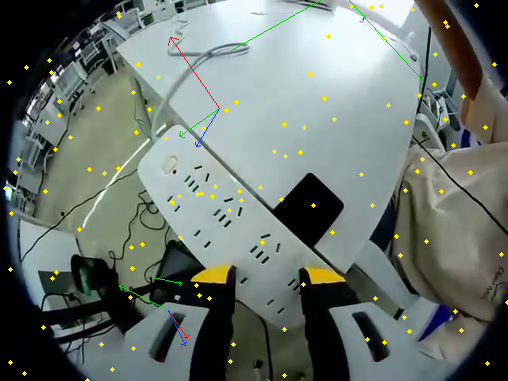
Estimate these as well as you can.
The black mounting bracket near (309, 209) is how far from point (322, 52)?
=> 32.8 centimeters
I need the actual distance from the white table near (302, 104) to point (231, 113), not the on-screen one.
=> 8.8 centimeters
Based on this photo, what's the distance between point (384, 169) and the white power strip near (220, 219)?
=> 19.6 centimeters
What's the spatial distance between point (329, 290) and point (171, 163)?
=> 16.1 centimeters
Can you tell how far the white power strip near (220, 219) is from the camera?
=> 13.1 centimeters
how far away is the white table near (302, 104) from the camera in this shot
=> 18.6 centimeters
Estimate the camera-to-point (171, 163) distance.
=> 14.1 centimeters
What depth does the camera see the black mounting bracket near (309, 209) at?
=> 14.9 centimeters
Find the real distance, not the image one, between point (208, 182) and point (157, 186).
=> 5.5 centimeters
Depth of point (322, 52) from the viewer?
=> 24.3 centimeters
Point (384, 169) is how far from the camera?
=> 16.9 centimeters
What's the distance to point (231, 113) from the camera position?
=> 17.4 centimeters
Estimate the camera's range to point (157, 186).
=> 13.6 centimeters
